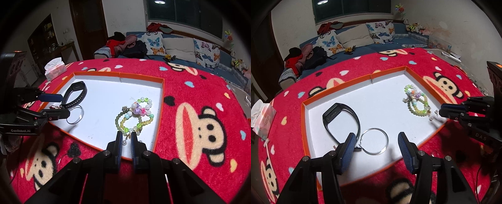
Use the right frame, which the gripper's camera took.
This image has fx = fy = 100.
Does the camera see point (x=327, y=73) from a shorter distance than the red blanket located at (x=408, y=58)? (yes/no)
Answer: yes
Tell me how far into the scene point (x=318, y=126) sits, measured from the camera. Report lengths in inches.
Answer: 6.9 in
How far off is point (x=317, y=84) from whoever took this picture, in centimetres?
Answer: 26.2 cm
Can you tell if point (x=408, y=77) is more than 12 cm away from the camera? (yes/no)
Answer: yes
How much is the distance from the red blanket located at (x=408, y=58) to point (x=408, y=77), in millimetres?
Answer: 148 mm
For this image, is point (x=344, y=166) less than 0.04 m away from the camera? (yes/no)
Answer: no
